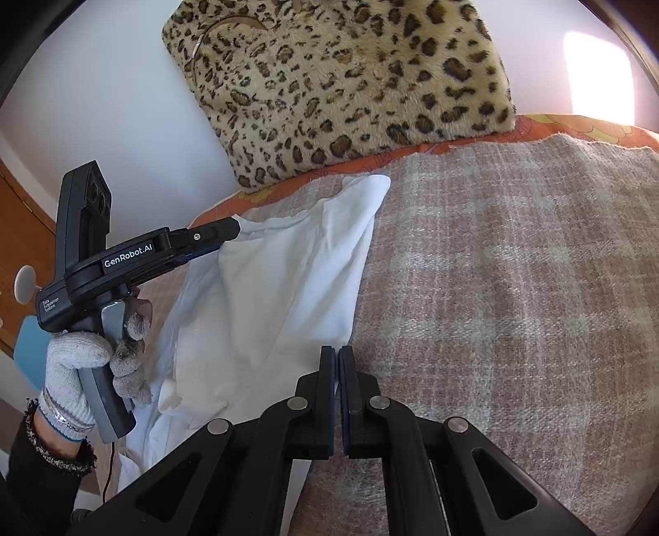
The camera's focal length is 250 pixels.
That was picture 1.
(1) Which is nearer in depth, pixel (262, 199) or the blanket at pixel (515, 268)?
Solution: The blanket at pixel (515, 268)
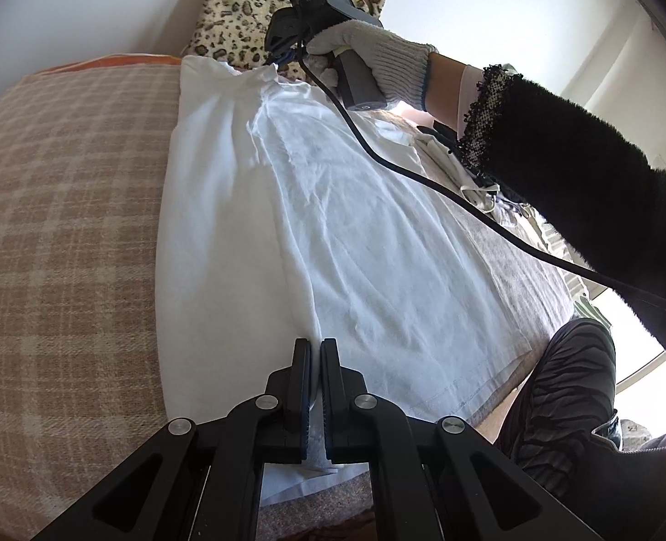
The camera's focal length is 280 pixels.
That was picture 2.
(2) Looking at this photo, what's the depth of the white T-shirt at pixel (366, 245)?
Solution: 8.1 in
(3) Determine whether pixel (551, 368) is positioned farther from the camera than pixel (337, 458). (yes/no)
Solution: Yes
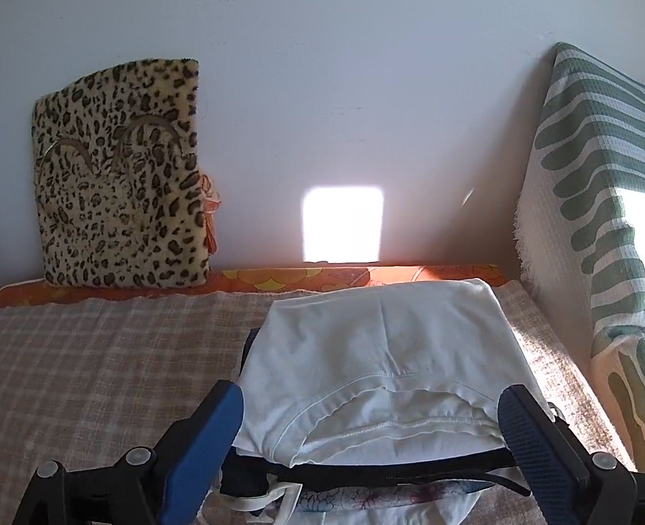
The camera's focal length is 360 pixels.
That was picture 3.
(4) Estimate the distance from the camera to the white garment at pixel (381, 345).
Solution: 12.0 in
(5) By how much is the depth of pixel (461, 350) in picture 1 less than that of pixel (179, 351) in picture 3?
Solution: 12.6 in
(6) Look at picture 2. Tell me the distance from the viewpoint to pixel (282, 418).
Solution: 2.8 in
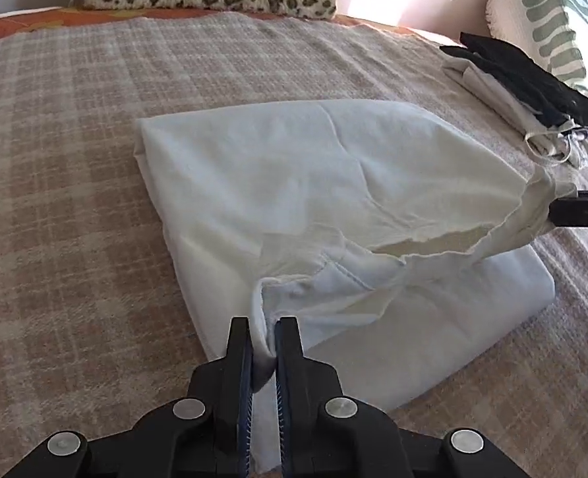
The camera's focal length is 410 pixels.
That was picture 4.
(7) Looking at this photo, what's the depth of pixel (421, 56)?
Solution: 21.3 in
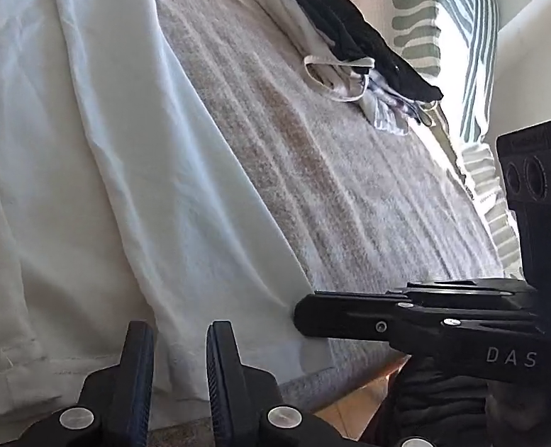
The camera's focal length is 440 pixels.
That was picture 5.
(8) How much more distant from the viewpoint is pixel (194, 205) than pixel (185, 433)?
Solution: 2.2 in
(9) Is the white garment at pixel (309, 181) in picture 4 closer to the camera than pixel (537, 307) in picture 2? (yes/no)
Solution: Yes
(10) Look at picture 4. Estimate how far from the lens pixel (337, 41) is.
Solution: 18.5 in
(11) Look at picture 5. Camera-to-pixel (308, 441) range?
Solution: 2.8 in
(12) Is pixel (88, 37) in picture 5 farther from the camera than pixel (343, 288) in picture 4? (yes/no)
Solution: Yes
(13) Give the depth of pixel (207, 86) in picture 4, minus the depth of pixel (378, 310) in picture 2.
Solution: 5.2 in
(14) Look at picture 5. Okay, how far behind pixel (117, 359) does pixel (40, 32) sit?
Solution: 2.3 in
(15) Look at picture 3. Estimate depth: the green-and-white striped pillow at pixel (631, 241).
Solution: 14.0 in
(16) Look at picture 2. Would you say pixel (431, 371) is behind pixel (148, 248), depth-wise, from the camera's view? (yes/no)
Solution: Yes
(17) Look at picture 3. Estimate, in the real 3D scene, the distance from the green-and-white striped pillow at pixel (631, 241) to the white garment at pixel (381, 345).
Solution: 15.3 in
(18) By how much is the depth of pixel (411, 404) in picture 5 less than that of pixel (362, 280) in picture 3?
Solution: 10.7 in
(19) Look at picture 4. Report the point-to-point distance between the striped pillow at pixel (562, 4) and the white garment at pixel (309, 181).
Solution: 36.8 in
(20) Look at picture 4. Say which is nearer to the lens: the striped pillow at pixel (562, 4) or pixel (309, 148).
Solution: Pixel (309, 148)
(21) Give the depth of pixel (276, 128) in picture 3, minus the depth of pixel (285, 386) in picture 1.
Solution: 16.7 in
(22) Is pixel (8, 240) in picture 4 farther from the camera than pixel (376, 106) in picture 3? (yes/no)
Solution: No
